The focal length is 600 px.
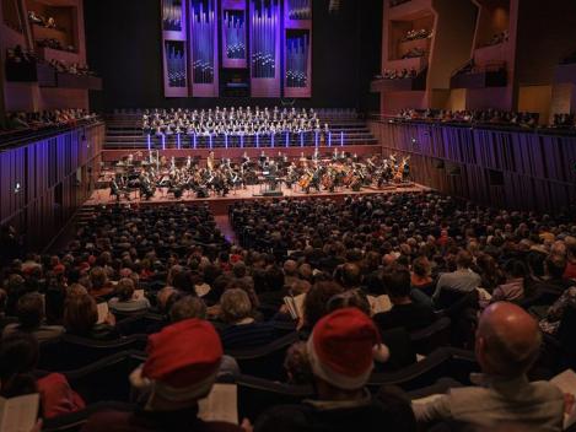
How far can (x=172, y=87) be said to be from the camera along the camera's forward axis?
97.7ft

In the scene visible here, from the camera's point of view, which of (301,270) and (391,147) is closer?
(301,270)

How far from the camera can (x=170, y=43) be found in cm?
2955

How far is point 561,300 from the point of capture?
14.3 feet

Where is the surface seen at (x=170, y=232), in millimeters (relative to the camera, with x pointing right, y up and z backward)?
(-2353, -331, -12069)

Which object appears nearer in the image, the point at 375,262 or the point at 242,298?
the point at 242,298

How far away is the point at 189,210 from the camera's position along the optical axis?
15.6 meters

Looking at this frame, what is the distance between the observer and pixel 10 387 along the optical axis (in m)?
2.73

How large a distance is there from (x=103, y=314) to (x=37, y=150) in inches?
361

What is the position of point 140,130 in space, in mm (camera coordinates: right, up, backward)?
(-6567, 3806, -26953)

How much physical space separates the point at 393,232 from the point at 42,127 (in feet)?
28.4

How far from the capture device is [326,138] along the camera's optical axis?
26938 mm

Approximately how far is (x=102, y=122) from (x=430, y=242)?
20705mm

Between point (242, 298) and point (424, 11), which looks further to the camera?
point (424, 11)

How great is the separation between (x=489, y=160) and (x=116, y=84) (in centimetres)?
1853

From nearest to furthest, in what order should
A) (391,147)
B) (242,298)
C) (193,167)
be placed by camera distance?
(242,298) < (193,167) < (391,147)

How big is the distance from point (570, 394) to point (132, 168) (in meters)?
20.2

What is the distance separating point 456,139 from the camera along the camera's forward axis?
2049 cm

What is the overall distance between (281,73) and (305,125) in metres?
5.75

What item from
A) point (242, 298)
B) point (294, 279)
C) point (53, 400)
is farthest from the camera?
point (294, 279)

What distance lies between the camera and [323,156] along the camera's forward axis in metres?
25.7

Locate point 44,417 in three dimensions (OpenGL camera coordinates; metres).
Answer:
(-1.09, -0.91, -2.72)

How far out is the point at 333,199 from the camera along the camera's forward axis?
20.5m
